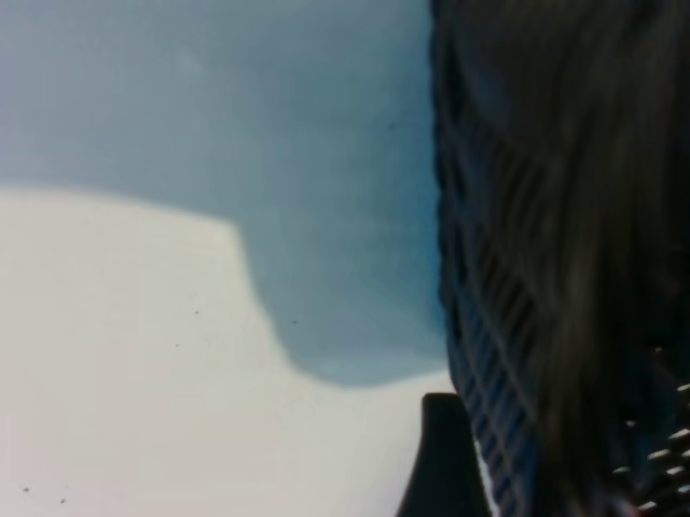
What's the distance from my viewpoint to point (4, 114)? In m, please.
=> It's about 0.104 m away.
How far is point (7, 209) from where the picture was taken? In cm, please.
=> About 11.2 cm from the camera.
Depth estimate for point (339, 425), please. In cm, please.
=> Its depth is about 17.0 cm.
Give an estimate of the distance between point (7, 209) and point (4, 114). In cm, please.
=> About 2.0 cm apart.
